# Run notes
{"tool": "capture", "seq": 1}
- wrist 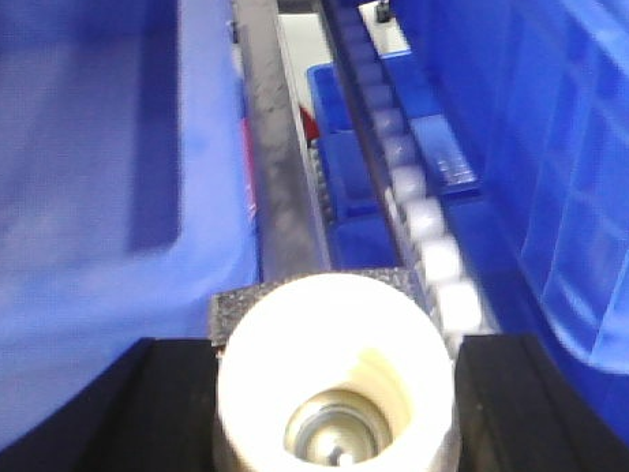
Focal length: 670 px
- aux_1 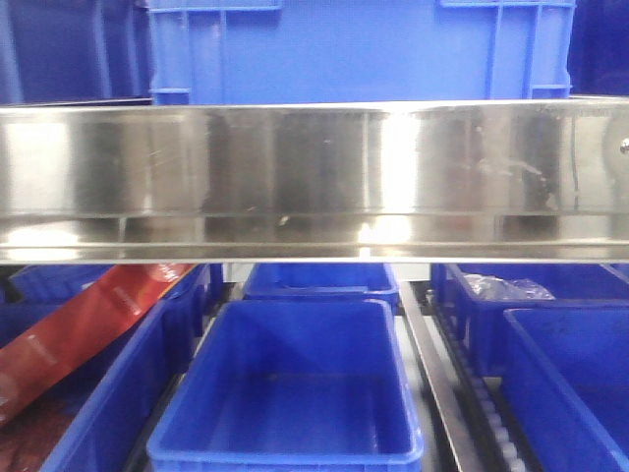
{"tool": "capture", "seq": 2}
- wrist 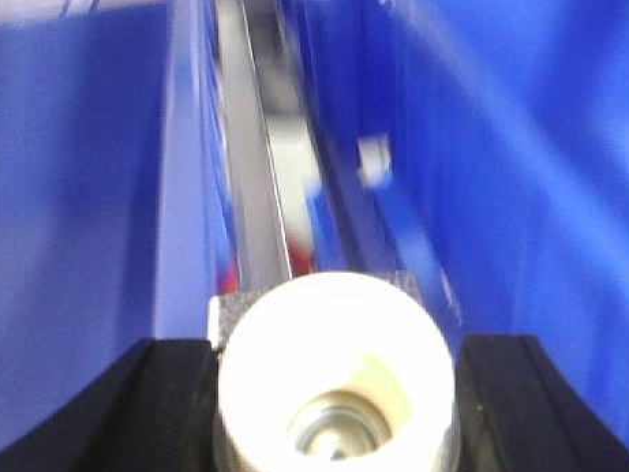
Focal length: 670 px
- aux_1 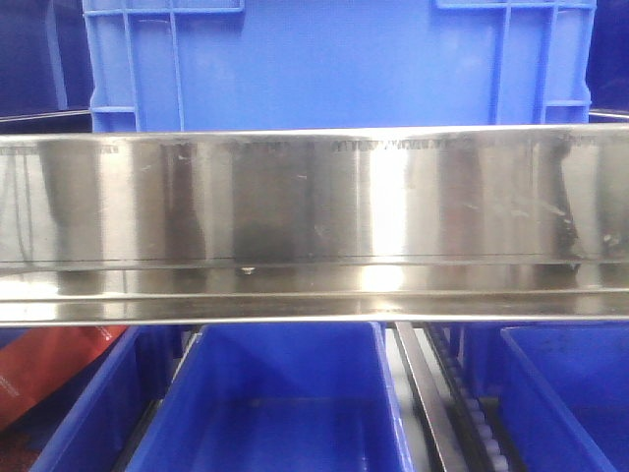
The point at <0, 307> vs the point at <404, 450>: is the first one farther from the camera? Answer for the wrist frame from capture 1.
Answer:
Yes
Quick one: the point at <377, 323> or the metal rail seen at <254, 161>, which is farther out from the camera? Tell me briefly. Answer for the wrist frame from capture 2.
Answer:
It would be the metal rail seen at <254, 161>.
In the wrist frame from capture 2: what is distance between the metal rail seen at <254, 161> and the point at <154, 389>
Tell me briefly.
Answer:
approx 19.0 inches
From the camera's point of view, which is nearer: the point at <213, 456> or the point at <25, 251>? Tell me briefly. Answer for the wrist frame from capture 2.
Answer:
The point at <213, 456>, by the look of it.
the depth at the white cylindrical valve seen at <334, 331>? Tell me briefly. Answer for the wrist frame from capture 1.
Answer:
4.0 inches, roughly.
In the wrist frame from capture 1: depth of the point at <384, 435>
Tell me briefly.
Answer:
4.0 inches.
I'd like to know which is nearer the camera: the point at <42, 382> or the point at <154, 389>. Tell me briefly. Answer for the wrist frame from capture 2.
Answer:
It looks like the point at <154, 389> is nearer.
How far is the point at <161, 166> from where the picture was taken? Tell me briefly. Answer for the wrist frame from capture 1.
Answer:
Looks like 17.6 inches.
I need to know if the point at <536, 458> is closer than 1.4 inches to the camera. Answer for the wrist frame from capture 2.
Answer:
No
